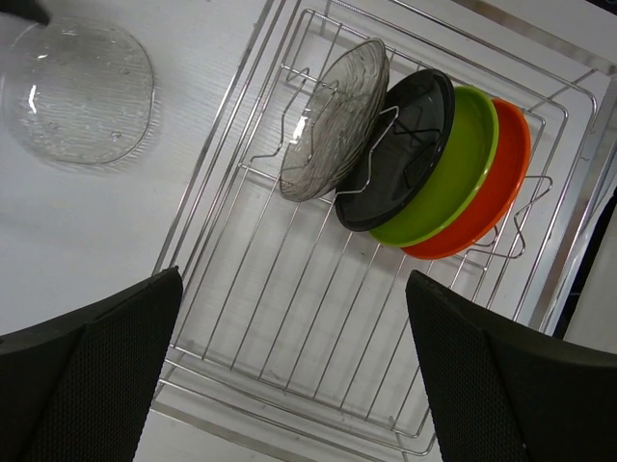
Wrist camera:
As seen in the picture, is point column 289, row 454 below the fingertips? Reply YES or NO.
YES.
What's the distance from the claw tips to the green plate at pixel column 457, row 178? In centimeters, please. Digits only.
19.1
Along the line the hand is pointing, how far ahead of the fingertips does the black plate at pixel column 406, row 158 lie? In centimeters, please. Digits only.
15.5
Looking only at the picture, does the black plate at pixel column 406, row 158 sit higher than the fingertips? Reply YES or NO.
YES.
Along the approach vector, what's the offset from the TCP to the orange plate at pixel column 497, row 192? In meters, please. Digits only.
0.117
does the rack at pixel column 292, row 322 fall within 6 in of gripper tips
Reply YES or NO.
NO.
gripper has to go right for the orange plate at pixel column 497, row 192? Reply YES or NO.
YES.
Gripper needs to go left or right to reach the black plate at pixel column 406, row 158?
right
